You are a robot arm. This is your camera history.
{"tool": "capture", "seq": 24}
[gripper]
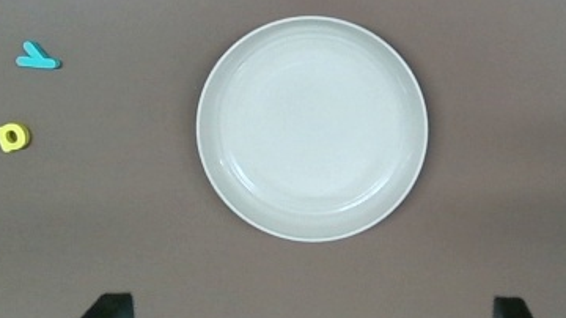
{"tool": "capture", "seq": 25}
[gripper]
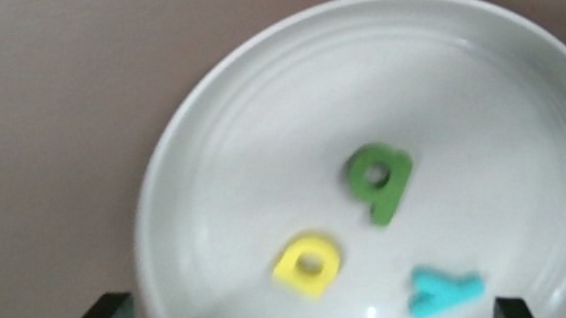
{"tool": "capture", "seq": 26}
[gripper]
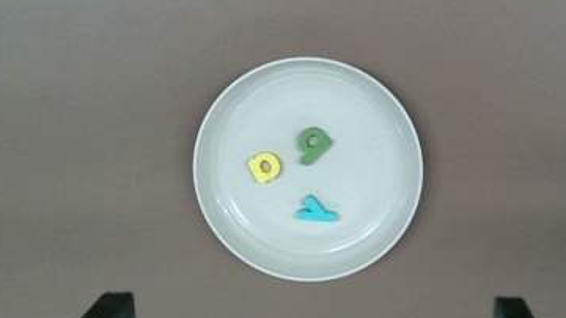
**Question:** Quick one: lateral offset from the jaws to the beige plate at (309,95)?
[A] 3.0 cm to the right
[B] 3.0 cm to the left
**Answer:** B

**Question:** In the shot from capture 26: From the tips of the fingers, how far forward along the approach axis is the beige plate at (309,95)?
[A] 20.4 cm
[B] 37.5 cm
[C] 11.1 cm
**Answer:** B

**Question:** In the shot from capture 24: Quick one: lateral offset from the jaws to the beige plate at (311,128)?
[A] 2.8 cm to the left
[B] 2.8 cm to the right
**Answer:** A

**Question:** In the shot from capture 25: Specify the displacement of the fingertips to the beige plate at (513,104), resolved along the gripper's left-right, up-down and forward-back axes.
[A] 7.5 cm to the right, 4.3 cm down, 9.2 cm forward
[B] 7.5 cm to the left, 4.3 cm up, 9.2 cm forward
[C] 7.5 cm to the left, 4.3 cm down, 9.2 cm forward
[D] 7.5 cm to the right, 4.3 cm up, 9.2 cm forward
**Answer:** D

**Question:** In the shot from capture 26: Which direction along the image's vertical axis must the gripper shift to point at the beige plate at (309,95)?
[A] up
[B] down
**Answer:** A

